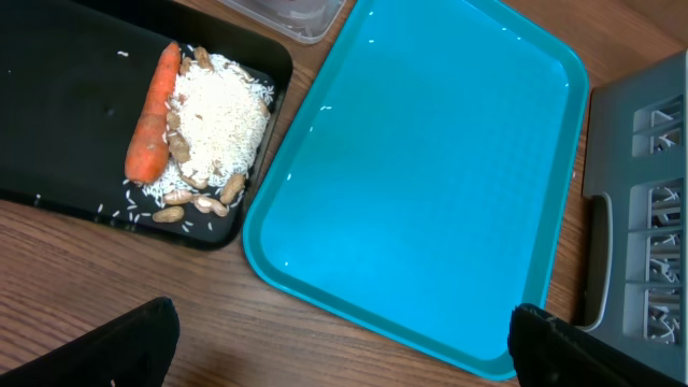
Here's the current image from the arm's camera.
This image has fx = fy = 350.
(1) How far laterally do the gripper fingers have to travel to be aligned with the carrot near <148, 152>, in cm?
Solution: left 14.7 cm
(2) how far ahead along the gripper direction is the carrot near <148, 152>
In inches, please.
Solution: 7.0 in
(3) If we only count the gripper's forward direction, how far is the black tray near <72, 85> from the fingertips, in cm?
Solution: 22.1 cm
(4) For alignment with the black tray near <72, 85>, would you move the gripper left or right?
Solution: left
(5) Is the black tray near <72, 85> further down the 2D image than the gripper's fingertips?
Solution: no
